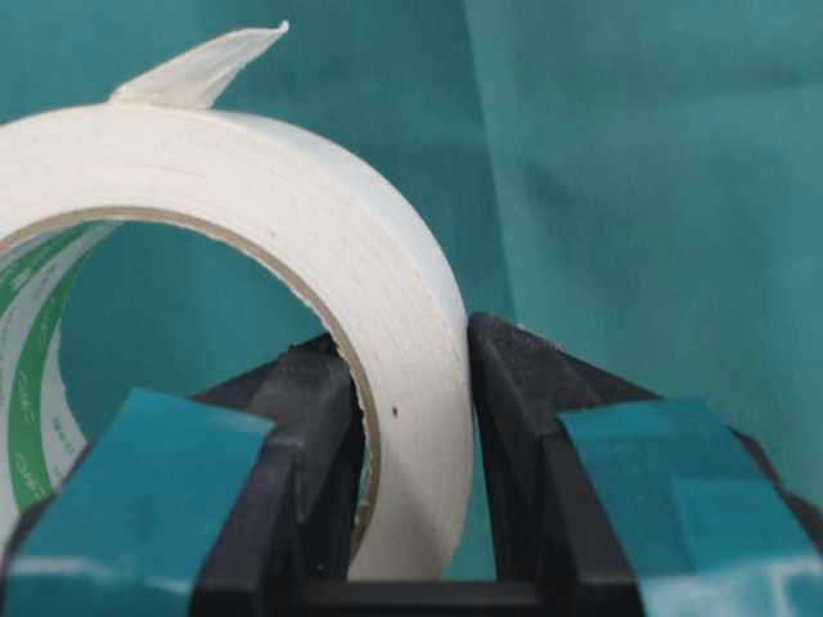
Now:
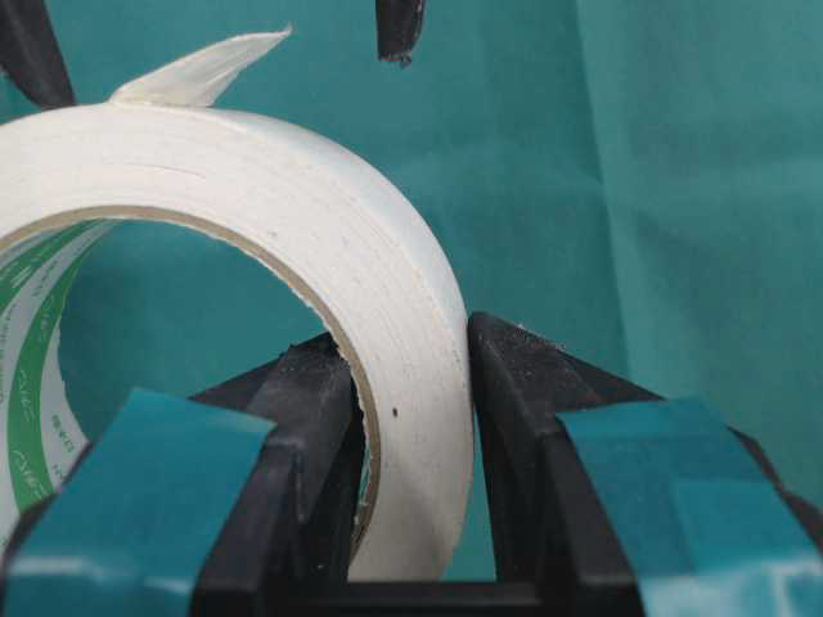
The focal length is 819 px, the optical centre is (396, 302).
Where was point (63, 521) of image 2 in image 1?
on the gripper
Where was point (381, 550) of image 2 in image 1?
moved
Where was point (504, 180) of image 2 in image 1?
[370, 126]
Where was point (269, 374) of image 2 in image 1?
on the gripper
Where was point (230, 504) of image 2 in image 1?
on the gripper
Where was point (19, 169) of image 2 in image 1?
moved
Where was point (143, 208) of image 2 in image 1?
moved
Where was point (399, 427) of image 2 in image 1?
moved
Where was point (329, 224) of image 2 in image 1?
moved
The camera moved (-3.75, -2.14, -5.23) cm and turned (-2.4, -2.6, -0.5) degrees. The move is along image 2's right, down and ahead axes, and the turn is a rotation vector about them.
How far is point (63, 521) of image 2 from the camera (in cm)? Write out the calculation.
Same point in image 1: it moves with the camera, so can't triangulate
Estimated depth ≈ 7.2 cm
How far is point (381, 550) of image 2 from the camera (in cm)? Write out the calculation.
Same point in image 1: it moved, so can't triangulate
Estimated depth ≈ 13.2 cm
